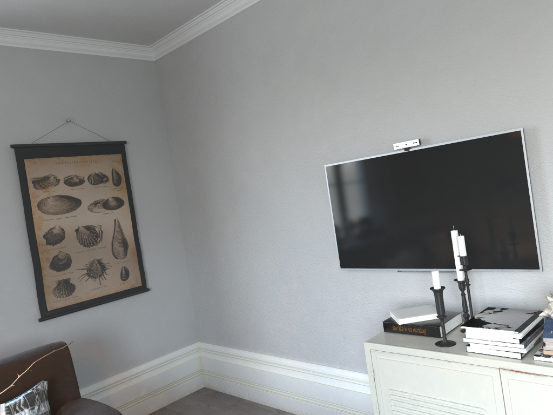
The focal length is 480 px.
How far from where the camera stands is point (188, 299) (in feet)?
12.7

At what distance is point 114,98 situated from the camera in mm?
3574

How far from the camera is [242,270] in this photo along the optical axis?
11.2 ft

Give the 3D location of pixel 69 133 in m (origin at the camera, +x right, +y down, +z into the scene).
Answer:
(-1.43, -0.49, 3.32)

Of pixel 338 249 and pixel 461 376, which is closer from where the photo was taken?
pixel 461 376

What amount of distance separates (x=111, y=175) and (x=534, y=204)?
271 cm

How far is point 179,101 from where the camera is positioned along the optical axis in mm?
3693

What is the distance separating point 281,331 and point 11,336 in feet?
5.53

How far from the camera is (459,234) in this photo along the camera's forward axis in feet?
7.32

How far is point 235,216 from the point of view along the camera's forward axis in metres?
3.40

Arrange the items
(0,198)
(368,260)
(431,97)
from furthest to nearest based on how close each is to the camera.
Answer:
(0,198) → (368,260) → (431,97)

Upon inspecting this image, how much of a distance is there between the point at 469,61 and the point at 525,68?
24 centimetres

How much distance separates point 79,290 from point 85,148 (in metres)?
0.98

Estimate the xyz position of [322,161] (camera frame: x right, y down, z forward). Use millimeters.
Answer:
(266, -248, 2790)

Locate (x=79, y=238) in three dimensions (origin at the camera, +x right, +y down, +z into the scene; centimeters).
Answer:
(-134, 23, 326)

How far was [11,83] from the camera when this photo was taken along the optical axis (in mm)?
3082

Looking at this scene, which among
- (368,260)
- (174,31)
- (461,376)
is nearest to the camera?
(461,376)

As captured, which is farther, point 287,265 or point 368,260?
point 287,265

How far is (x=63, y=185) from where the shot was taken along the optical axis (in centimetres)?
322

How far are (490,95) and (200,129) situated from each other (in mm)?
2090

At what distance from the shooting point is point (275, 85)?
2974 mm

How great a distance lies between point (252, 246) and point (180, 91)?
1336 millimetres
